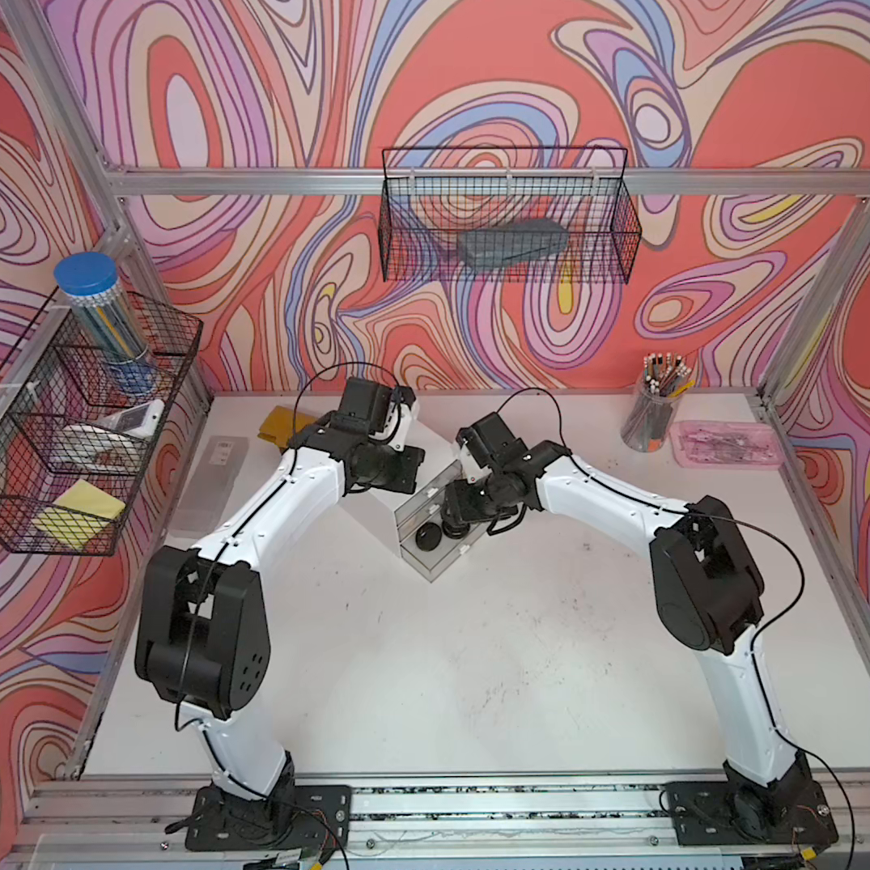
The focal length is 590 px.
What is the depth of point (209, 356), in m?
1.19
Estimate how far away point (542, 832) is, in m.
0.74
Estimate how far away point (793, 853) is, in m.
0.73
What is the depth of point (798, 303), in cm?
111.3
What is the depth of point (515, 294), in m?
1.10
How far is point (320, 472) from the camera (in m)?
0.60
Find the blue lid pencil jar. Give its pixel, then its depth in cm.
(91, 282), 71.1 cm
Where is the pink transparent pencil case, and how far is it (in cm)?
(696, 444), 113.3 cm
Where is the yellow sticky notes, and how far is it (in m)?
(82, 512), 0.639 m
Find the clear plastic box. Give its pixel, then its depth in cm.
(224, 456), 109.0 cm
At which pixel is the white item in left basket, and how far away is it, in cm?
(142, 421), 74.1 cm
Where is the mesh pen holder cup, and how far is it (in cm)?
(649, 419), 108.4 cm
